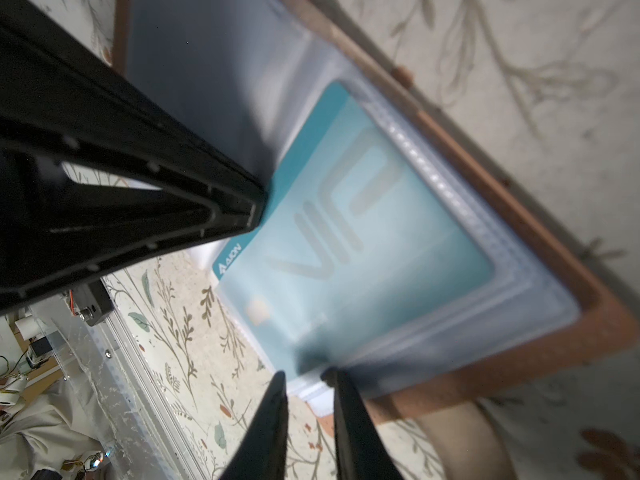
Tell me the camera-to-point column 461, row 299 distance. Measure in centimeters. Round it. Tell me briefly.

Roughly 7 cm.

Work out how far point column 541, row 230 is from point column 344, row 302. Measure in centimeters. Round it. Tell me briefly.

I get 5 cm.

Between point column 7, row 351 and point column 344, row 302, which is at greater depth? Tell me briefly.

Point column 7, row 351 is the more distant one.

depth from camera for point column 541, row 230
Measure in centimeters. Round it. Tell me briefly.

I'd estimate 6 cm.

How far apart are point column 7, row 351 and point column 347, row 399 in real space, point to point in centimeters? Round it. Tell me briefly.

About 102 cm apart.

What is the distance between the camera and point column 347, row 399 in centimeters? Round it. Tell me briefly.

Somewhere near 8 cm.

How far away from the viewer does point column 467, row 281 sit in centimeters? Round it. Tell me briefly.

Close to 7 cm.

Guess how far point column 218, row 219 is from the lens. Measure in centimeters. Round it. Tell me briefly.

Estimated at 8 cm.

